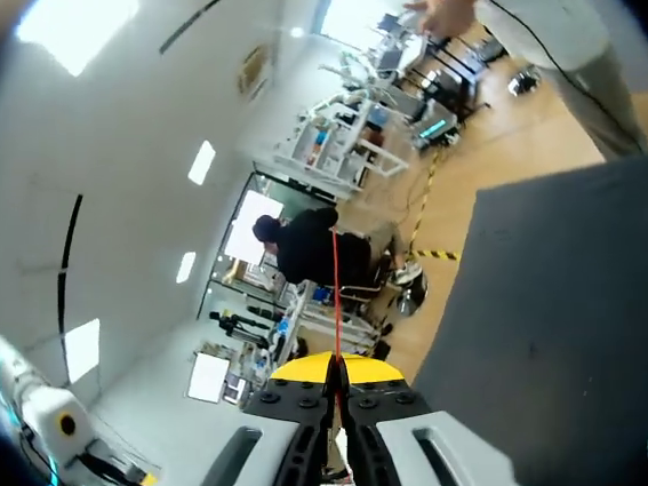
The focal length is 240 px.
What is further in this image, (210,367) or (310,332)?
(310,332)

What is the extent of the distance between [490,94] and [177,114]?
3.040 metres

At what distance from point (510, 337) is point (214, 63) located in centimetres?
316.2

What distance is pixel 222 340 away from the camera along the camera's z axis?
493.3 cm

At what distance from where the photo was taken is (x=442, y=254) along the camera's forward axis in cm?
156.1

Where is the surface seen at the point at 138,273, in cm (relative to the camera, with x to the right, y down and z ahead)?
(-243.5, 37.7, 245.5)

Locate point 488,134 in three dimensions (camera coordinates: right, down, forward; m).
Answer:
(1.252, -0.856, 1.403)

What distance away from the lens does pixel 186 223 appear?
3.576m

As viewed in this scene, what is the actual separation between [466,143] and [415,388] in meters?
2.004

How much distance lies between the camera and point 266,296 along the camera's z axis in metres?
5.842

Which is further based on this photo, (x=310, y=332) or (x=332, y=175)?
(x=332, y=175)

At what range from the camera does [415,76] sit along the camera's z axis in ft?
11.086

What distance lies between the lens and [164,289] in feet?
11.380

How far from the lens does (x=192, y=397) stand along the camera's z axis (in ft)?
6.145

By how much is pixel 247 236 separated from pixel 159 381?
9.226 ft

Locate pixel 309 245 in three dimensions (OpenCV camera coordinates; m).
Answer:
(-0.091, 0.014, 1.475)

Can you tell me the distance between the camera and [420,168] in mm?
2366

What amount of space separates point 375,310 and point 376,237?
87.4 centimetres

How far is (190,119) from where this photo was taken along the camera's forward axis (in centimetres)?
223.7

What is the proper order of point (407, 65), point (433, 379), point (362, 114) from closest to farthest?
point (433, 379), point (407, 65), point (362, 114)

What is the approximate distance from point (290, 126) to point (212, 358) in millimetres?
4168

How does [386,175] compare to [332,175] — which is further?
[332,175]

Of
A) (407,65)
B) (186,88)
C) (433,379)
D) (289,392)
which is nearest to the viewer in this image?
(289,392)
